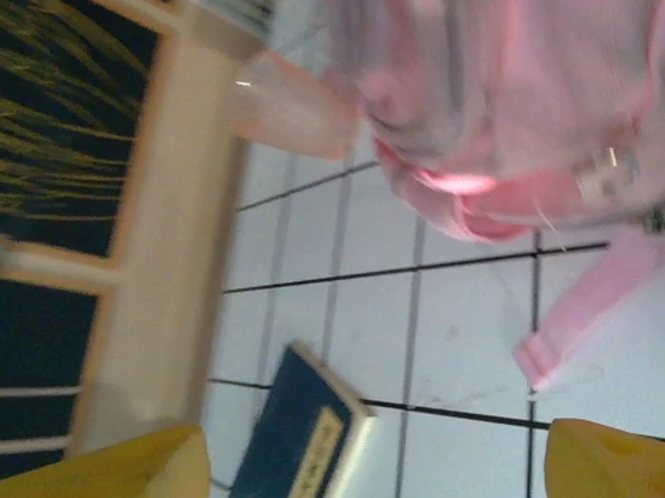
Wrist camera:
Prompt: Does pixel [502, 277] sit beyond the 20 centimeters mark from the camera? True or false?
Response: True.

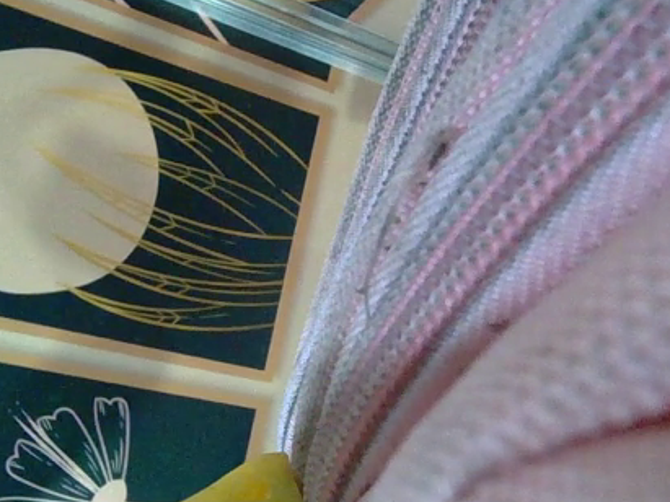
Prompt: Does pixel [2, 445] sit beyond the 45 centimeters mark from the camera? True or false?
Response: True.

